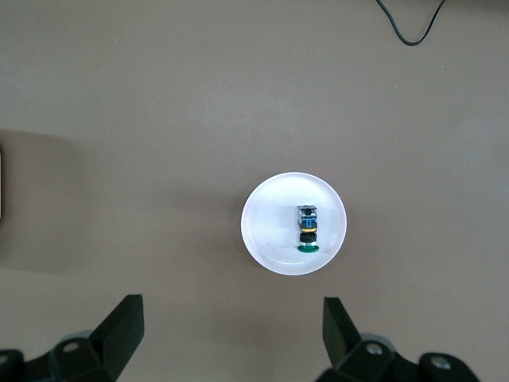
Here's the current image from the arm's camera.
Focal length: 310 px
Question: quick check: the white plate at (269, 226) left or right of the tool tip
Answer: right

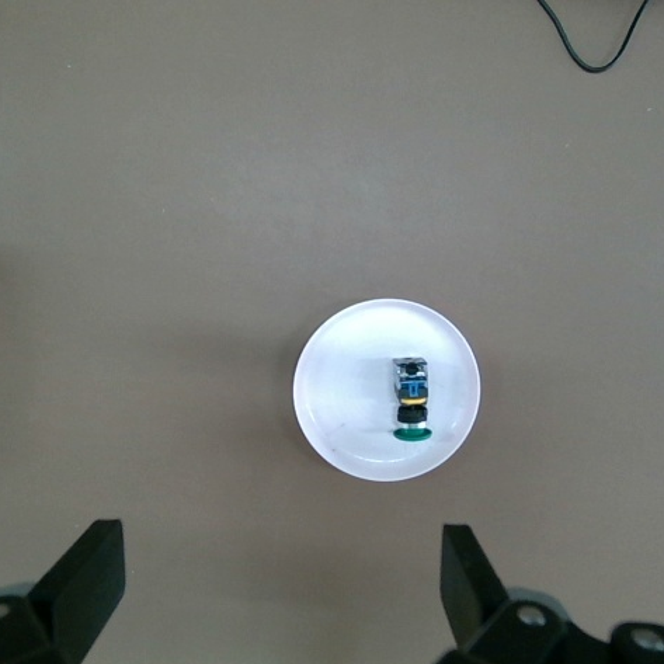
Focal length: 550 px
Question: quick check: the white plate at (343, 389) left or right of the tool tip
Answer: right

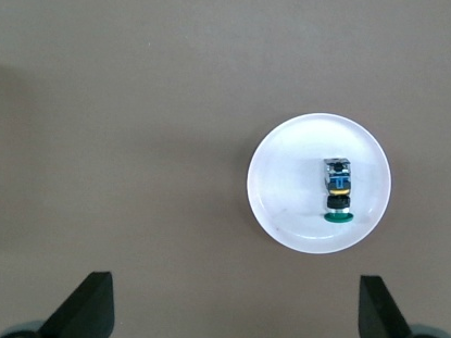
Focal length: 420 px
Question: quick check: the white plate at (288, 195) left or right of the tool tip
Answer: right

